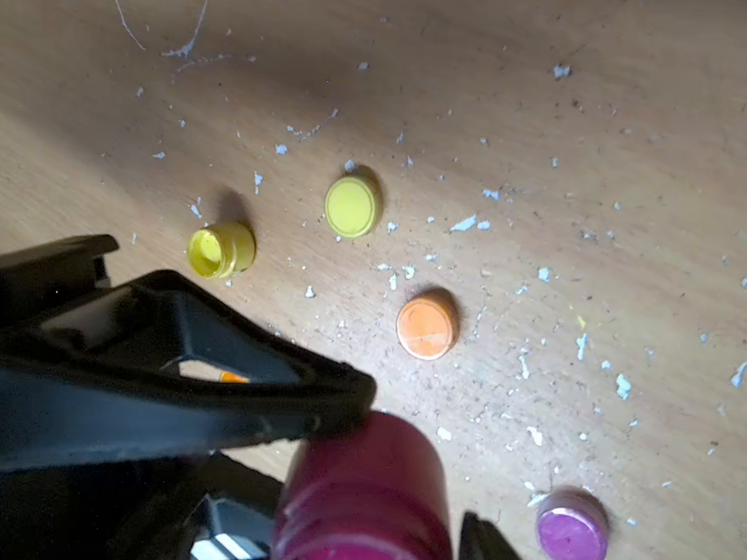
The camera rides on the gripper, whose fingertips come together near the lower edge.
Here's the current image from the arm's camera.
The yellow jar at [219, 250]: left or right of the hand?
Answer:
Left.
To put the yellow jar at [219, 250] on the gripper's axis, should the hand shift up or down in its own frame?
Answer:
Down.
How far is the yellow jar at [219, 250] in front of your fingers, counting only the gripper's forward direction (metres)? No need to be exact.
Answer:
Roughly 0.23 m.
